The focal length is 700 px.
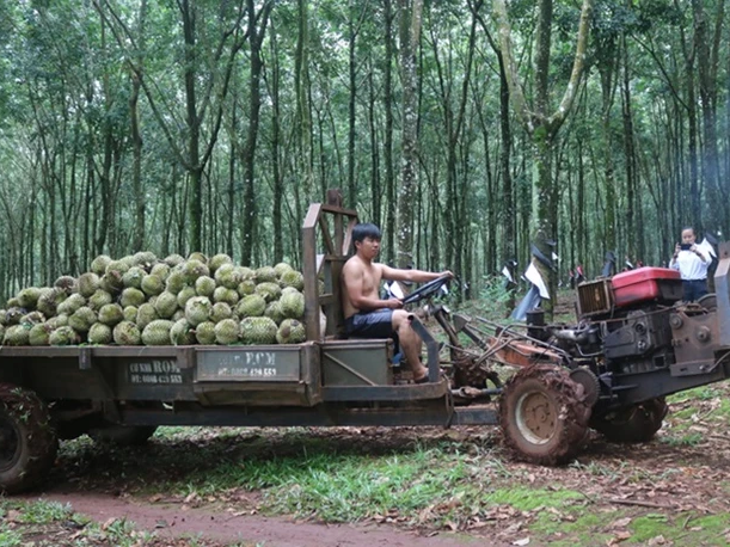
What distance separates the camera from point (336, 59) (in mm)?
22555

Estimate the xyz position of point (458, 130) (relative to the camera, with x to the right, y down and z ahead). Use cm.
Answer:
(281, -430, 2109)

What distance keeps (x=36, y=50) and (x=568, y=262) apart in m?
34.2

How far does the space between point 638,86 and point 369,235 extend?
22872 millimetres

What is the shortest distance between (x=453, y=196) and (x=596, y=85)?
29.8ft

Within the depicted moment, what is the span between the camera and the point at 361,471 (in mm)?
5676

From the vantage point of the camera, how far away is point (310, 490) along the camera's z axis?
539cm

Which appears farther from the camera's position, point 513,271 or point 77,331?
point 513,271

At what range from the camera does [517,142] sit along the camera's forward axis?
29.5 meters

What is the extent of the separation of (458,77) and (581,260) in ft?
32.8

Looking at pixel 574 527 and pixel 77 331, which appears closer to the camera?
pixel 574 527

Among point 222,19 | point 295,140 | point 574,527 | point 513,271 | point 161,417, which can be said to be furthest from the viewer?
point 295,140

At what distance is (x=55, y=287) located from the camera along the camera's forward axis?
6946 millimetres

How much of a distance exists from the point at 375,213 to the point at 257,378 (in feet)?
53.3

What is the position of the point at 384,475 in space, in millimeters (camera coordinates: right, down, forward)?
(150, 1564, 5441)

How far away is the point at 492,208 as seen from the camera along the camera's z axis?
82.4 feet

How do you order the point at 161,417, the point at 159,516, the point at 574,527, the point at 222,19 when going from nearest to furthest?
the point at 574,527, the point at 159,516, the point at 161,417, the point at 222,19

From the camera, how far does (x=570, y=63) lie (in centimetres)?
1655

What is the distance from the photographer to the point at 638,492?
4750 millimetres

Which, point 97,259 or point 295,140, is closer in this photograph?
point 97,259

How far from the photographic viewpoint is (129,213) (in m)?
39.6

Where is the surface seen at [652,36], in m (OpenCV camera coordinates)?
(8.89, -7.32, 21.34)

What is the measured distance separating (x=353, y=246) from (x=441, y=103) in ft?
64.4
